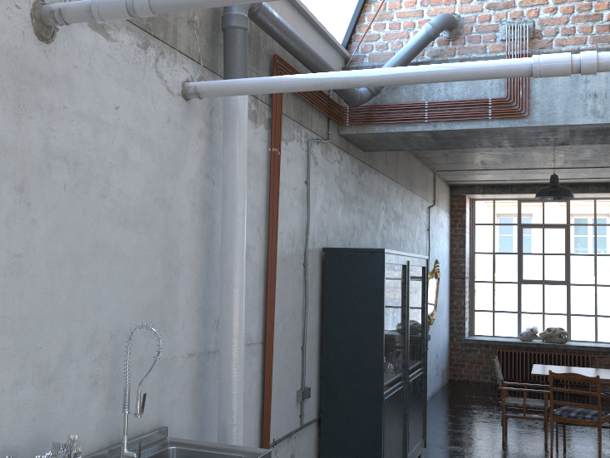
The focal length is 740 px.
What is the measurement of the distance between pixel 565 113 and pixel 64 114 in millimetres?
4809

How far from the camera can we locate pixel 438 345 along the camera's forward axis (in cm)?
1353

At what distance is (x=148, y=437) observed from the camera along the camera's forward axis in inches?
148

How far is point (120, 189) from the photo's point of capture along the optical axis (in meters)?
3.58

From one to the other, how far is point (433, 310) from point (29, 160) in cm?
1038

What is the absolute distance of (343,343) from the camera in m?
6.53

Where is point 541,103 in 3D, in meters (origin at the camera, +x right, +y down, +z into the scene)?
(2.10, -1.12, 6.64)

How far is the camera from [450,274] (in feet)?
49.4

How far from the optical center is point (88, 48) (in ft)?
10.9

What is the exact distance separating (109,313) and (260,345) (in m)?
1.99

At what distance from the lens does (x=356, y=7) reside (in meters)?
7.27

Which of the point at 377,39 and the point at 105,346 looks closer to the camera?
the point at 105,346

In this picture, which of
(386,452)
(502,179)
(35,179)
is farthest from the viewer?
(502,179)

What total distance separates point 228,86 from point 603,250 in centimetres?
1260

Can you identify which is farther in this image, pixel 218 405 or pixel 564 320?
pixel 564 320

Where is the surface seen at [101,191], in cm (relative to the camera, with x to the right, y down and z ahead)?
(-96, -18, 342)

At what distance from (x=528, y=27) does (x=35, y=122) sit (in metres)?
5.04

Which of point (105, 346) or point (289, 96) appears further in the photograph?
point (289, 96)

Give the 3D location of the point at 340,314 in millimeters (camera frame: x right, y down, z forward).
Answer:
(310, 756, 6558)

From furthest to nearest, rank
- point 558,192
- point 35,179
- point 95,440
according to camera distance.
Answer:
point 558,192
point 95,440
point 35,179

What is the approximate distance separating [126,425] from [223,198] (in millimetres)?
1451

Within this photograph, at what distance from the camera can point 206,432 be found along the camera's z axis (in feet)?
14.8

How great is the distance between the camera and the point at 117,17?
113 inches
